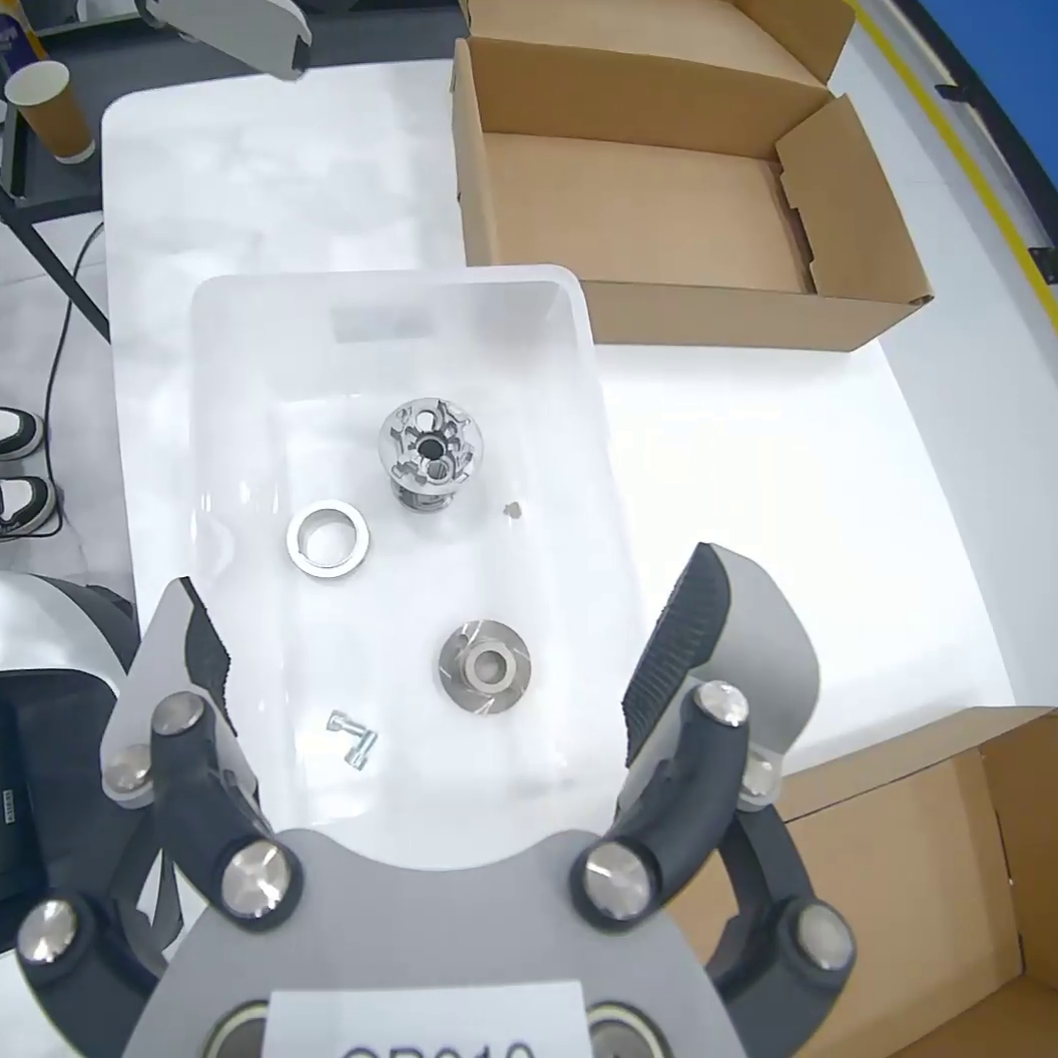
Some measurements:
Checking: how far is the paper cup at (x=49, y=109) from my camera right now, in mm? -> ~519 mm.
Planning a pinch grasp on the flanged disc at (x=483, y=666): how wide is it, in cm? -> ~5.4 cm.
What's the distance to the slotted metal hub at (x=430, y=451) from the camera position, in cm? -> ~26.3 cm.
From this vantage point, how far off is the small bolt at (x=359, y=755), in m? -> ~0.266 m.
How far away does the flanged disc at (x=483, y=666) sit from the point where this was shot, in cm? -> ~27.8 cm.
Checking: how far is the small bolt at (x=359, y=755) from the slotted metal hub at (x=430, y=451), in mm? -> ~173 mm.
